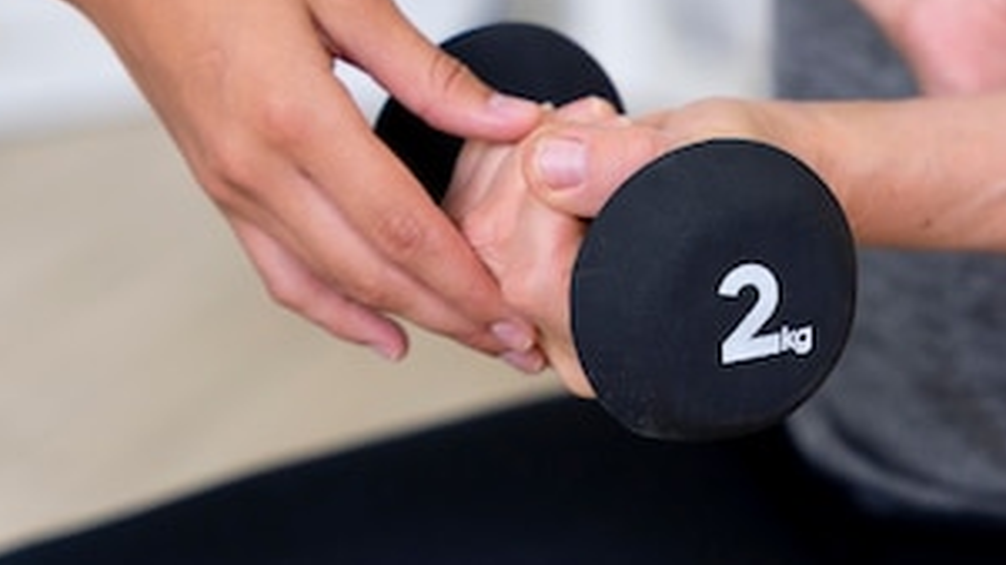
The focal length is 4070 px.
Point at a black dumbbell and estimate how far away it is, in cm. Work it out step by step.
Position in the image: (676, 259)
Edges: (446, 45), (817, 386)
Span in pixels = √((817 − 446)² + (386 − 45)²) = 504 px
Actual span ≈ 14.5 cm
Distance = focal length × actual span / span in pixels = 4070 × 14.5 / 504 = 117.1 cm
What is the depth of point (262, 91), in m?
1.245
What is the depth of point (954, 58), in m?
1.467
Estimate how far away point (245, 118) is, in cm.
124.9
